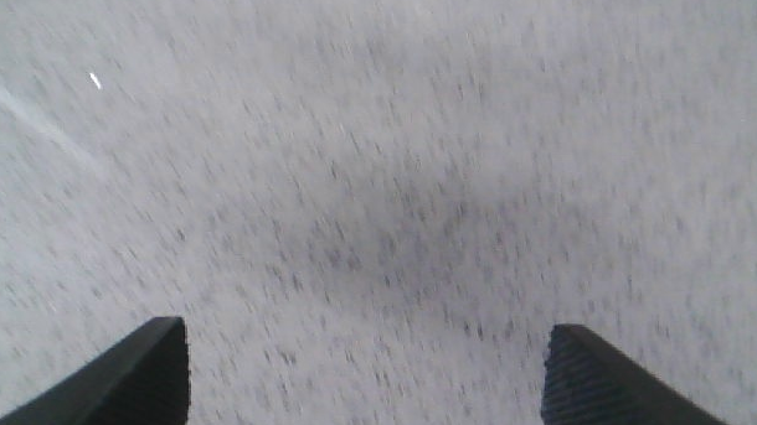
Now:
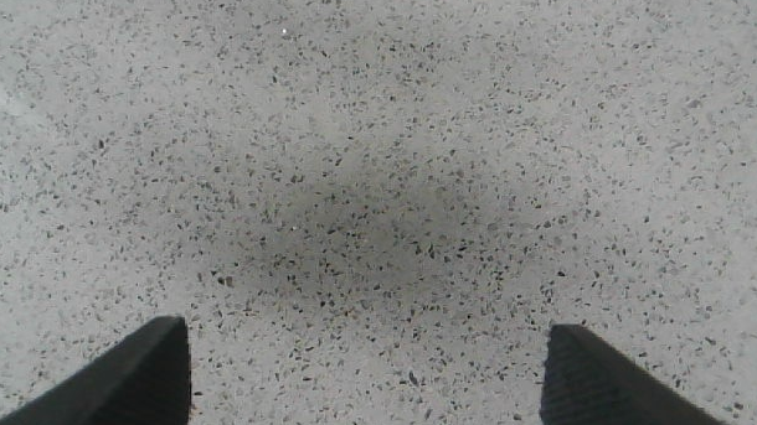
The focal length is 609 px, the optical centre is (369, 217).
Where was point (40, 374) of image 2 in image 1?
out of view
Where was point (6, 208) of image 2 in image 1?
[101, 295]
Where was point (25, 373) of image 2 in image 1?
out of view
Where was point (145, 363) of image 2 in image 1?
on the gripper
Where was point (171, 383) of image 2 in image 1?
on the gripper
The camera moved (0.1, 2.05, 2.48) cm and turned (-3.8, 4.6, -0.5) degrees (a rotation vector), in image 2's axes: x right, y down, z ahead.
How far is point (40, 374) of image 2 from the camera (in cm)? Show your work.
In image 1: out of view, so can't triangulate
Estimated depth: about 23.9 cm
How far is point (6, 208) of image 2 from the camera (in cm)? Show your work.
In image 1: (101, 295)
Lens distortion: small
Without the rotation = (101, 295) rotated by (3.8, -4.6, 0.5) degrees = (42, 254)
Disparity in y = 254 - 208 = 46 px
Pixels from centre = 254 - 217 = 37 px
Depth = (focal length * move down - pixels from centre * move ahead) / disparity = (609 * 2.05 - 37 * 2.48) / 46 = (1248.45 - 91.76) / 46 = 1156.69 / 46 = 25.1 cm
